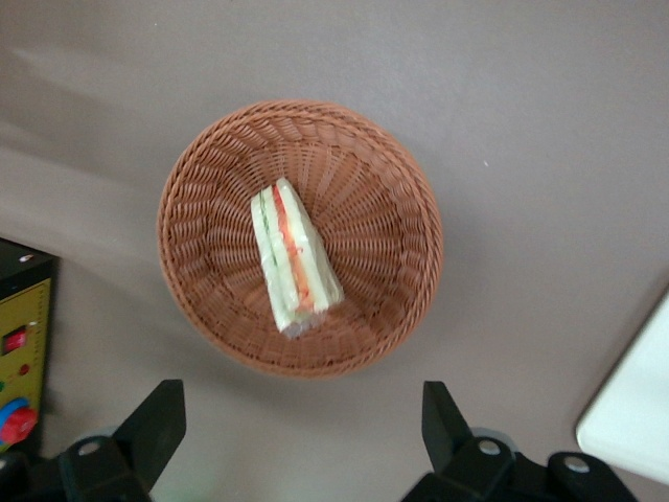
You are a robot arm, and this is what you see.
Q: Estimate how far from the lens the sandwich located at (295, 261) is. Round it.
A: 15 inches
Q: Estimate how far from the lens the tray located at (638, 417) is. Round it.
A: 19 inches
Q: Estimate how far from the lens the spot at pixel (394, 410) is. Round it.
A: 21 inches
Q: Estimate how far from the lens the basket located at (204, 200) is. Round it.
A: 17 inches
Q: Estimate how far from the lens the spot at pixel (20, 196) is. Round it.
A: 19 inches
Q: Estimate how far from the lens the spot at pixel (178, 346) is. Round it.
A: 21 inches
